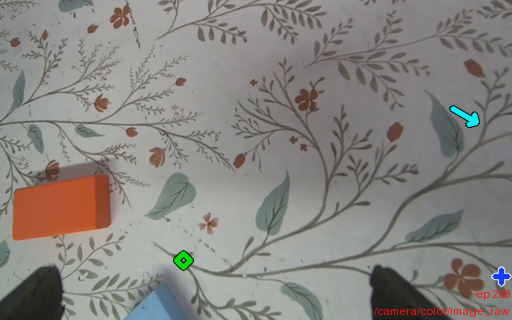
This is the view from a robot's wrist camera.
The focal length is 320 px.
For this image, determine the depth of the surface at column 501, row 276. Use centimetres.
17.2 cm
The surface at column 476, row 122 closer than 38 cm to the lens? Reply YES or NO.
YES
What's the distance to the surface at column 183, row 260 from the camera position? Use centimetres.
19.3 cm
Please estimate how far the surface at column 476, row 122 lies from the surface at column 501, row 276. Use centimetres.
6.7 cm
